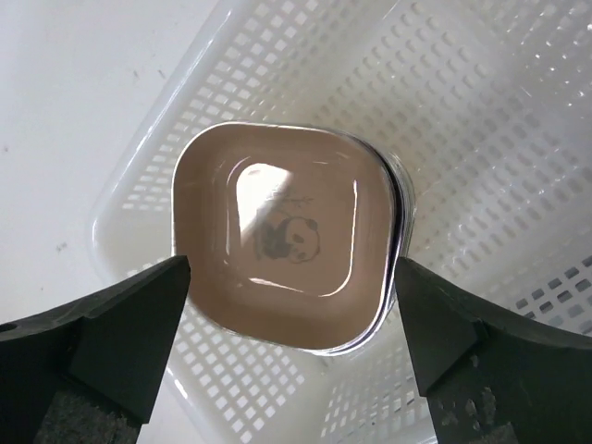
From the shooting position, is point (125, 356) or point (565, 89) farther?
point (565, 89)

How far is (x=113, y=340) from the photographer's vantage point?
92 mm

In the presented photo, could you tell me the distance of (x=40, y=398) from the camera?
0.067 meters

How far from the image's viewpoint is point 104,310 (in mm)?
89

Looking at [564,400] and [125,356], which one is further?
[125,356]

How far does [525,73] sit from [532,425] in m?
0.236

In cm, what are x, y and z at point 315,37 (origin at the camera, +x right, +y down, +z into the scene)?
(0.8, -12.7, 25.2)

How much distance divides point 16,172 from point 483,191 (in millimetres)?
586

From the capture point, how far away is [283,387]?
306 mm

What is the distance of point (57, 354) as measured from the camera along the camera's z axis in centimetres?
7.2

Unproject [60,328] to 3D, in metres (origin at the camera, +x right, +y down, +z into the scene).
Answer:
(-0.051, 0.023, 0.075)

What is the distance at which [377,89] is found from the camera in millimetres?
274

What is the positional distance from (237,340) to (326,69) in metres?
0.235

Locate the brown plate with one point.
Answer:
(287, 245)

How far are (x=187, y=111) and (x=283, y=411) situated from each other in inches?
9.47

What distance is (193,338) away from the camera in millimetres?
292

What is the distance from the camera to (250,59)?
23.6cm

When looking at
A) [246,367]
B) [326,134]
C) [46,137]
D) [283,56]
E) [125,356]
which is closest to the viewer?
[125,356]
